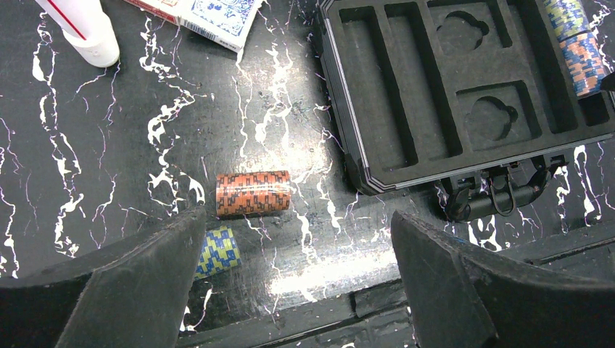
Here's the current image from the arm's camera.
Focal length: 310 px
Between the surface at (455, 265) and the orange-black chip roll @ (252, 193), how much farther out is the latter?
A. 66.4 cm
B. 36.3 cm
C. 19.9 cm
C. 19.9 cm
Between the blue-yellow roll @ (217, 251) and the surface at (606, 119), how much farther out is the latter?
A. 9.3 cm
B. 4.4 cm
A. 9.3 cm
Quick one: depth of the surface at (89, 165)?
A. 80.5 cm
B. 131.9 cm
C. 49.2 cm
D. 30.0 cm
D. 30.0 cm
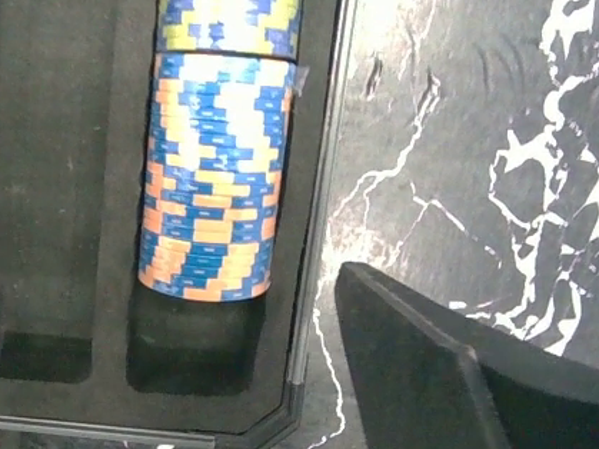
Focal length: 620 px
Between the blue-and-orange chip roll @ (216, 182) and the surface at (228, 328), how much farther out is the latter?
A. 7.9 cm
B. 12.5 cm
C. 5.1 cm
D. 19.6 cm
C. 5.1 cm
Between the surface at (16, 179) and the surface at (586, 147), how much farther out is the latter?
A. 11.6 cm
B. 6.5 cm
B. 6.5 cm
Quick one: depth of the surface at (275, 113)?
A. 16.8 cm
B. 5.1 cm
C. 9.2 cm
A. 16.8 cm
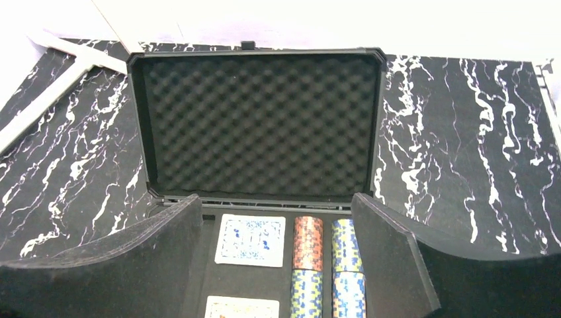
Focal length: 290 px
Quick one: depth of the lid @ (261, 126)?
A. 40.4 cm
B. 77.0 cm
A. 40.4 cm
